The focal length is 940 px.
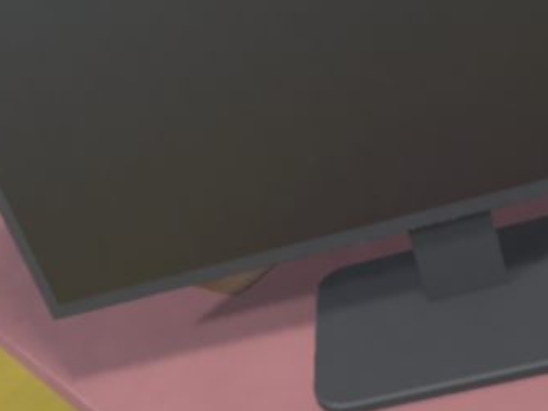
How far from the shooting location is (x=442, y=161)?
0.594 metres

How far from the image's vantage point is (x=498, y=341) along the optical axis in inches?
23.32

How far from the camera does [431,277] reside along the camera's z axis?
64.4 cm

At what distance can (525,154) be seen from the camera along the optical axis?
0.589m

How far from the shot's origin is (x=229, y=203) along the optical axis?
0.616m

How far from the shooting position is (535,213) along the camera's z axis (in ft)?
2.399

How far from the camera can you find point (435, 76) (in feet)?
1.866

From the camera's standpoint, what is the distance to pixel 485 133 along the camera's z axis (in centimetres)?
58.4

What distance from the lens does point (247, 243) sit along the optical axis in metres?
0.628

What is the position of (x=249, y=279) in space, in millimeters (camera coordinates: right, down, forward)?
(-21, 61, 781)
